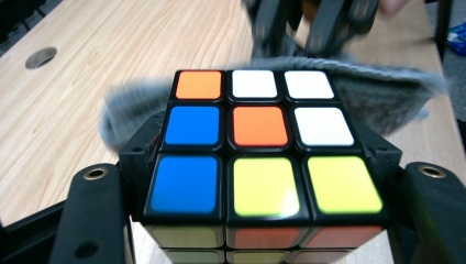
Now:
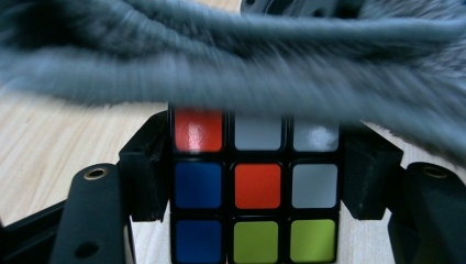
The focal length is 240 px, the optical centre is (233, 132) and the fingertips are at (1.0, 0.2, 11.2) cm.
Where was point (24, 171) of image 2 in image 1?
[30, 179]
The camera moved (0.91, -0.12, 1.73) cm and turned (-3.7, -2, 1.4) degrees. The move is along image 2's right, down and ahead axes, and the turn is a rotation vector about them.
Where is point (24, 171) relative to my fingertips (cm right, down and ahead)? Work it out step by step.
Same point in image 1: (30, 179)
Lens distortion: small
Corrected for the turn = (30, 179) rotated by (3.7, 2, -1.4) degrees = (47, 167)
Disparity in x = 47 - 24 = 23 px
Pixels from centre = 47 - 233 = -186 px
Depth = (focal length * move right - pixels from centre * move ahead) / disparity = (240 * 0.91 - (-186) * 1.73) / 23 = (218.4 - (-321.78)) / 23 = 540.18 / 23 = 23.5 cm
Right of the camera: about -20.7 cm
Down from the camera: about 3.8 cm
Offset = (right, down, depth) - fingertips = (-20.7, 3.8, 23.5) - (1.0, 0.2, 11.2) = (-21.7, 3.6, 12.3) cm
Between the fingers? no
